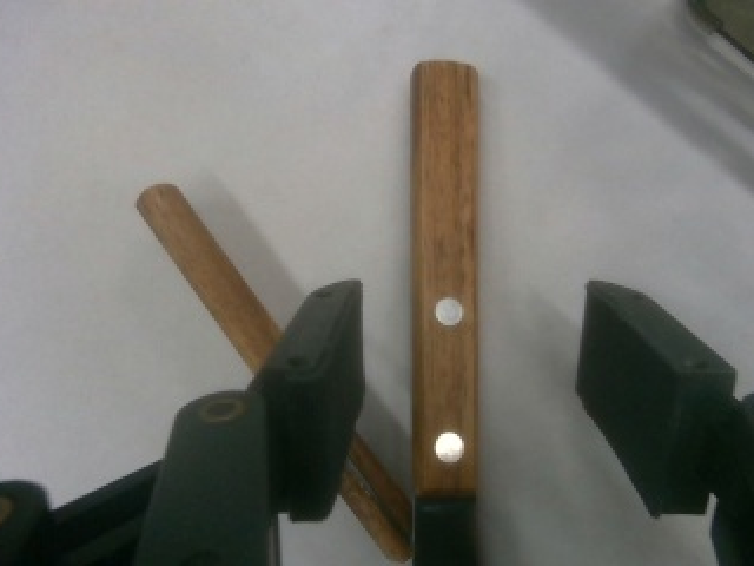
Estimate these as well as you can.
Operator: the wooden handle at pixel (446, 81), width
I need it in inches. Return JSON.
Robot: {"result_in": 0.5}
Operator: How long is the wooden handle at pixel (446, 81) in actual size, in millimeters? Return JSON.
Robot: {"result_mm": 95}
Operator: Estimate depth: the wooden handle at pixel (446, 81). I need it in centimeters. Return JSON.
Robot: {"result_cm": 11.9}
